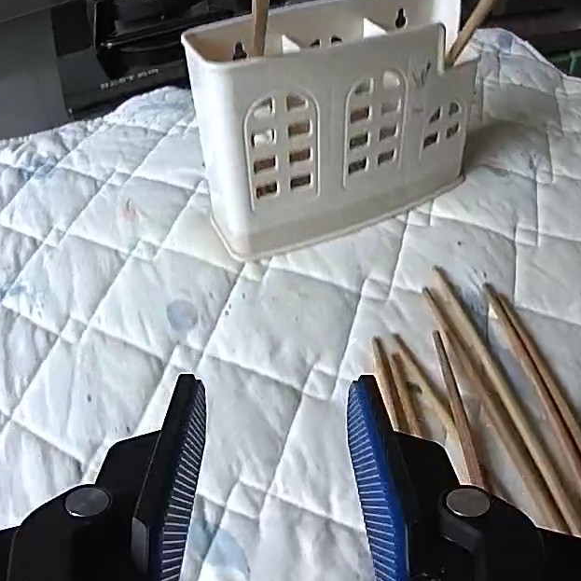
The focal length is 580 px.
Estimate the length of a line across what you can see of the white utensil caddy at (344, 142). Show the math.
Physical size ~ 15.6 cm
Endpoints: (312, 2), (363, 225)
Size in the image = sqrt((363 - 312)**2 + (225 - 2)**2) = 229 px
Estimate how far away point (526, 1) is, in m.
0.791
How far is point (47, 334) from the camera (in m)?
0.347
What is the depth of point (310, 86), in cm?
31.1
